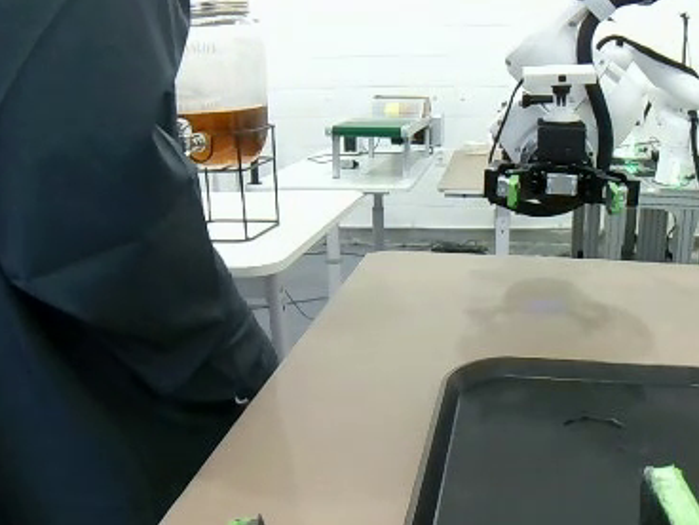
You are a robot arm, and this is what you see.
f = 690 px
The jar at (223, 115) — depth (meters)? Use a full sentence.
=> The depth of the jar at (223, 115) is 1.021 meters.
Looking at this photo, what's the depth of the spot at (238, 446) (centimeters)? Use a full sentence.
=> The camera sees the spot at (238, 446) at a depth of 48.1 centimeters.
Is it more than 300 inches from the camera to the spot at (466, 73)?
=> No
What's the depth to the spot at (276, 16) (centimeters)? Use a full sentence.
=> The spot at (276, 16) sits 378.2 centimeters from the camera.
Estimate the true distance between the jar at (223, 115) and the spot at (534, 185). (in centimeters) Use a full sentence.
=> The jar at (223, 115) and the spot at (534, 185) are 52.2 centimeters apart.
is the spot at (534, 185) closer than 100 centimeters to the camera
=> Yes
